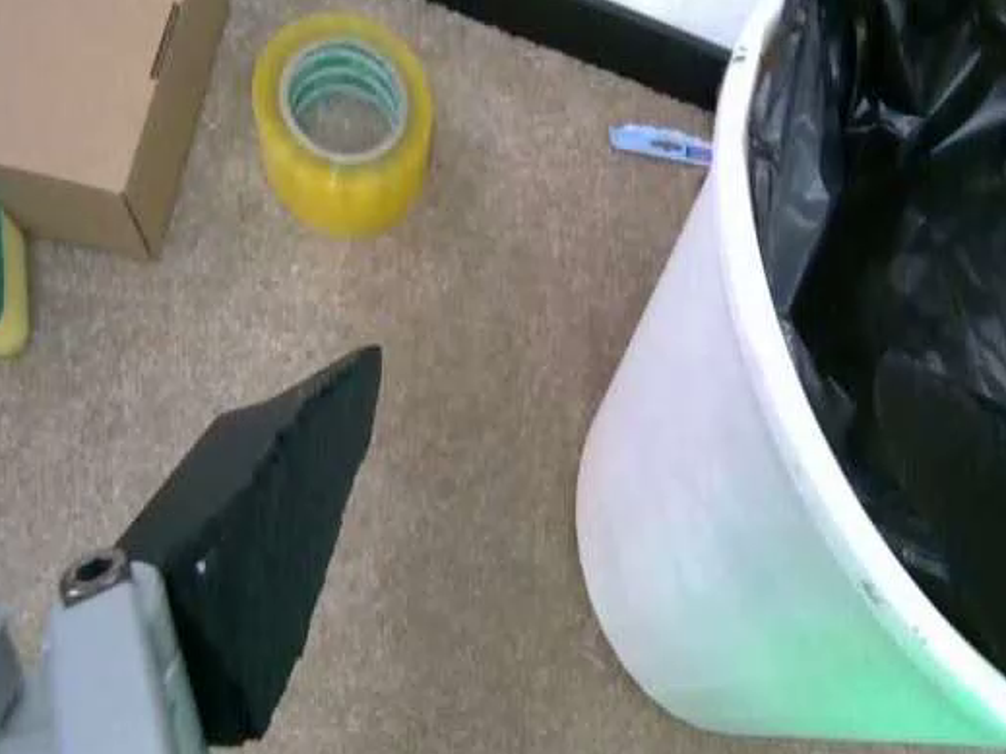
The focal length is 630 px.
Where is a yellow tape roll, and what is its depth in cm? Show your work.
Pixel: (326, 55)
Edges: (256, 125), (431, 125)
Apparent size = 431 - 256 = 175 px
Physical size ≈ 11.7 cm
Distance = focal length · physical size / apparent size = 630 · 11.7 / 175 = 42.1 cm
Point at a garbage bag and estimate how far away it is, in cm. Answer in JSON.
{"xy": [975, 181], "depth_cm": 30.1}
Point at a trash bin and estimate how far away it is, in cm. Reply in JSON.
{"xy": [756, 603], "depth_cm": 24.5}
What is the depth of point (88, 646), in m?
0.066
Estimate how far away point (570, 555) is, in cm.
42.7
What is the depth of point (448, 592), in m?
0.396
